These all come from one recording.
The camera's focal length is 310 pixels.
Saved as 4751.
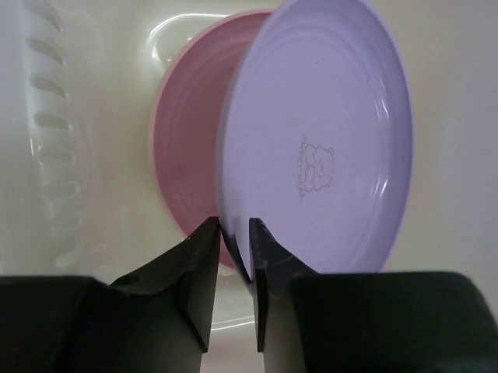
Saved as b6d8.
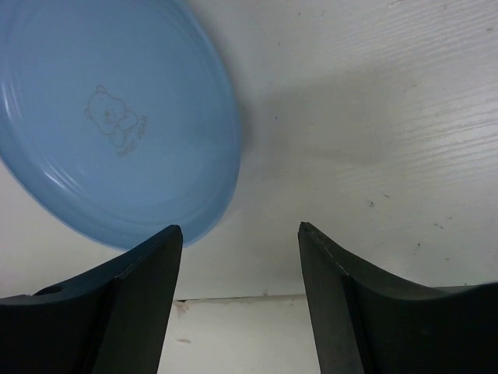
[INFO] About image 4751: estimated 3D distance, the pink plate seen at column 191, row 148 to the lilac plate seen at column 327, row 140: 9.1 cm
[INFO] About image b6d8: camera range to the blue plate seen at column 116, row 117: 21.1 cm
